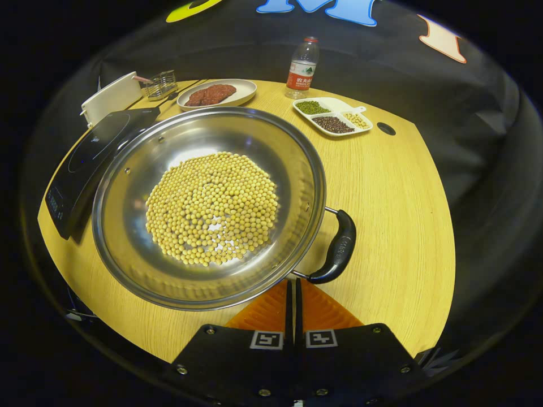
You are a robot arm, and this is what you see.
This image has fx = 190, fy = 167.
(1) depth check: the spot at pixel 318,143 vs the spot at pixel 373,284, which is farther
Solution: the spot at pixel 318,143
(2) Is the spot at pixel 307,264 in front of the spot at pixel 362,104, as seen from the camera? Answer yes or no.
Solution: yes
(3) how far the spot at pixel 318,143 from the spot at pixel 397,314
Solution: 0.339 m
